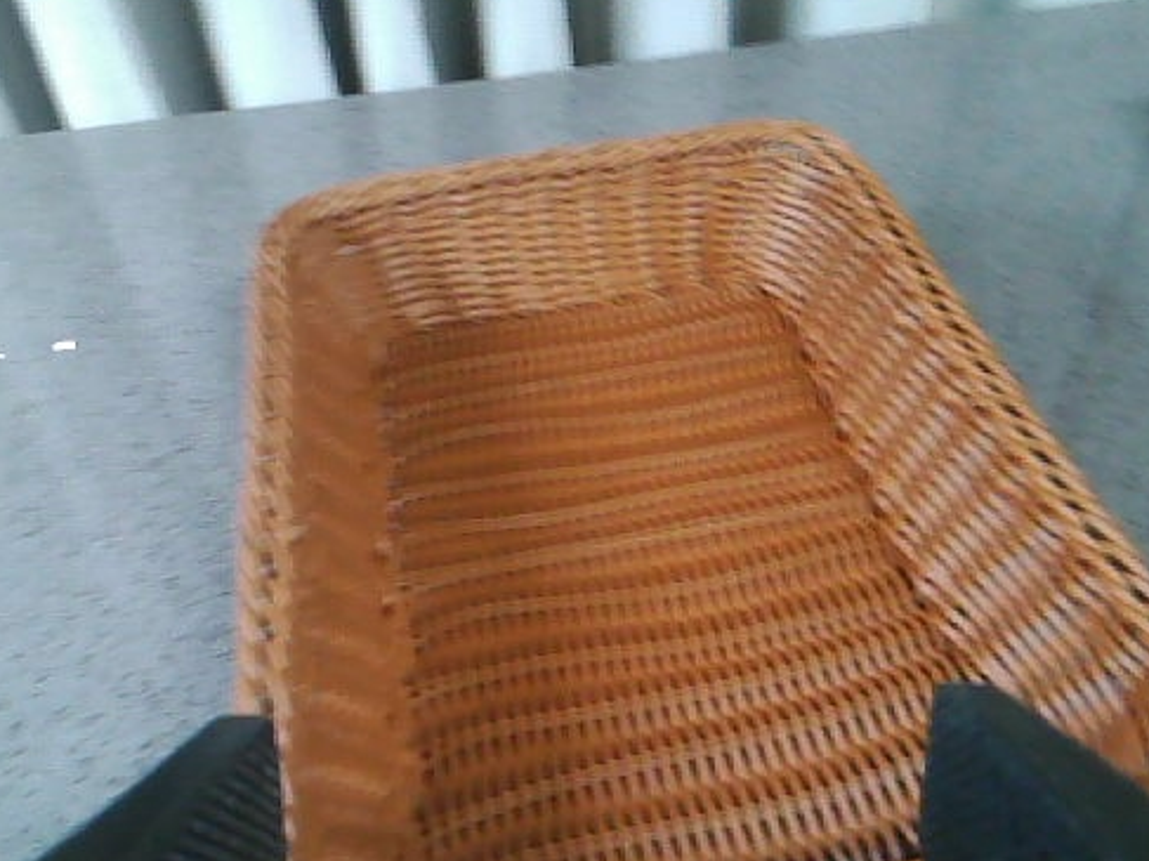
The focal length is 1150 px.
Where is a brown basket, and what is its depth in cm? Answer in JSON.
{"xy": [649, 472], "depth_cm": 42.3}
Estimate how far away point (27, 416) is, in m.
0.47
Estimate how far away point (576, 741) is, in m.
0.34
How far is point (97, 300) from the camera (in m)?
0.53
